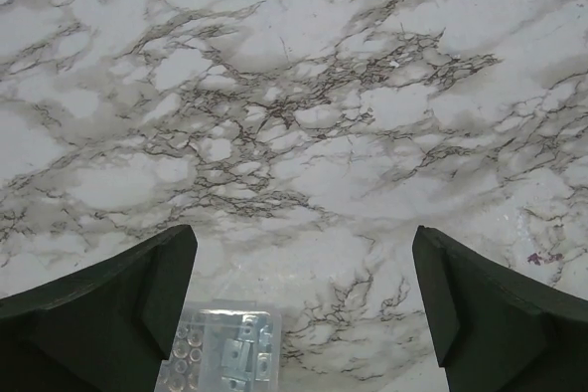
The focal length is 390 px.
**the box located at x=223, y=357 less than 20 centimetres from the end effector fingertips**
Yes.

